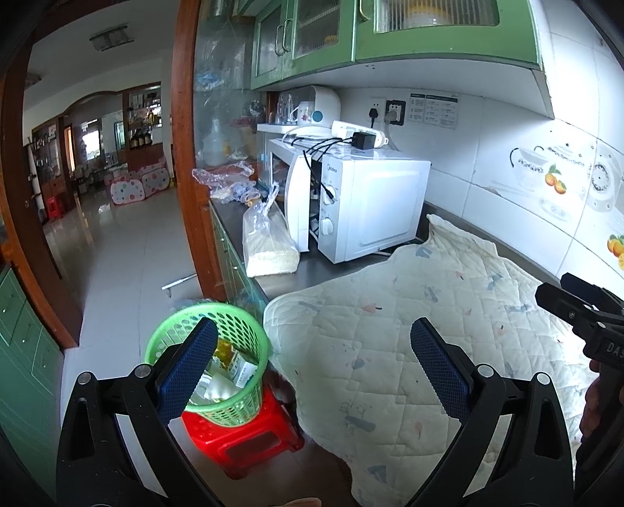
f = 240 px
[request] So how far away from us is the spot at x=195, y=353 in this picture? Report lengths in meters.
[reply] It's roughly 0.086 m from the lens.
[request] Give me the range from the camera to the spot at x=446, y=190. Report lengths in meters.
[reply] The spot at x=446, y=190 sits about 0.608 m away.
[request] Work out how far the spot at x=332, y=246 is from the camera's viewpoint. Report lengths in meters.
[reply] It's roughly 0.542 m from the lens.
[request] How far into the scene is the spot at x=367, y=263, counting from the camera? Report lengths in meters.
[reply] Looks like 0.582 m.
